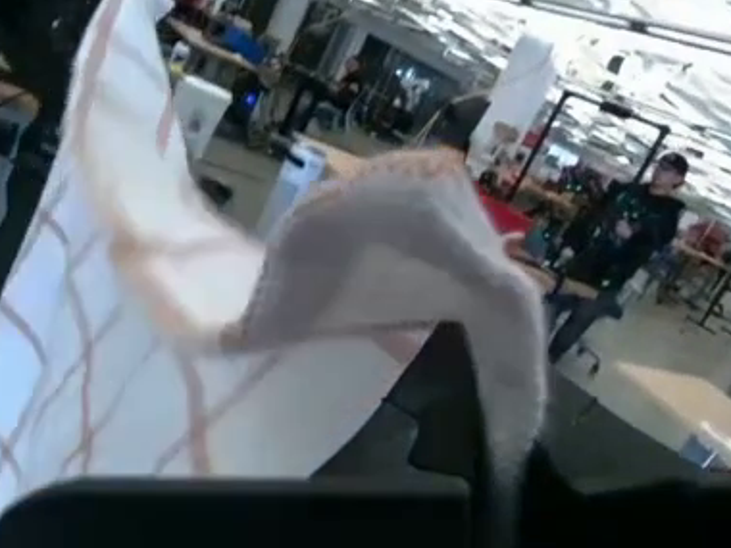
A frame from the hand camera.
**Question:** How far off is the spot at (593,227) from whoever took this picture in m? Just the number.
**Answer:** 4.21

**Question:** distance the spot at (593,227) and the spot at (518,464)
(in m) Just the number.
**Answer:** 4.43

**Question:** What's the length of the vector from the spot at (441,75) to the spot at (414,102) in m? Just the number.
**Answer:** 0.33

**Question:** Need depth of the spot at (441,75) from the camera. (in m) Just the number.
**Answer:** 5.17

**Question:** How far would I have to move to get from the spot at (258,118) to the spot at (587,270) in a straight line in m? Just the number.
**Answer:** 2.95

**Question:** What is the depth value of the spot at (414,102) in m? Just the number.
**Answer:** 5.16

